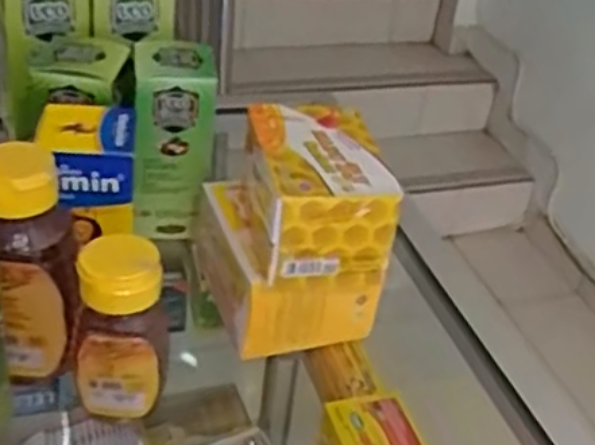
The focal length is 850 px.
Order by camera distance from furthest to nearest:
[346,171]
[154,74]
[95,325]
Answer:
1. [154,74]
2. [346,171]
3. [95,325]

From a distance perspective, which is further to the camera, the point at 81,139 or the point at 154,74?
the point at 154,74

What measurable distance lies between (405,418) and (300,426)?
35.8 centimetres

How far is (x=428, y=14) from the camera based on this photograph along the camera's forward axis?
2.519 m

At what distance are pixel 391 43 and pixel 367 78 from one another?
141 millimetres

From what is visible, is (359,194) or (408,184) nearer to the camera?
(359,194)

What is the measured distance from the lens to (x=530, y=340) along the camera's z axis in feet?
7.159

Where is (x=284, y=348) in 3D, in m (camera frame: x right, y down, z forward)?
(-0.008, 0.075, 0.509)

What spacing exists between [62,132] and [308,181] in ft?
0.469

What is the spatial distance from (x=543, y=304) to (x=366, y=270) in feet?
6.189

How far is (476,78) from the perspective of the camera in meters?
2.479

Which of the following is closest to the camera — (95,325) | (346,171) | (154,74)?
(95,325)

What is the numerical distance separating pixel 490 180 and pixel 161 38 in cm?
179.8

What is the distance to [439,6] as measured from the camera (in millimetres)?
2510

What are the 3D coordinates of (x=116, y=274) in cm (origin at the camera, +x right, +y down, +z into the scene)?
(-8.6, 2.5, 40.8)

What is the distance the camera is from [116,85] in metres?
0.525

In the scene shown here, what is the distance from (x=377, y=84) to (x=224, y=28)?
0.732 meters

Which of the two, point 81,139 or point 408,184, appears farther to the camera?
point 408,184

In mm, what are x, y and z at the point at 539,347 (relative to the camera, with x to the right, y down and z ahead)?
(622, 321, 2174)

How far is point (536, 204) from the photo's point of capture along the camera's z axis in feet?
7.769

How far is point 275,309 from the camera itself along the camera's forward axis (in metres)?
0.486

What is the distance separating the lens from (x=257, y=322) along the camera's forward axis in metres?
0.489

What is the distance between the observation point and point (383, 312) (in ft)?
2.560
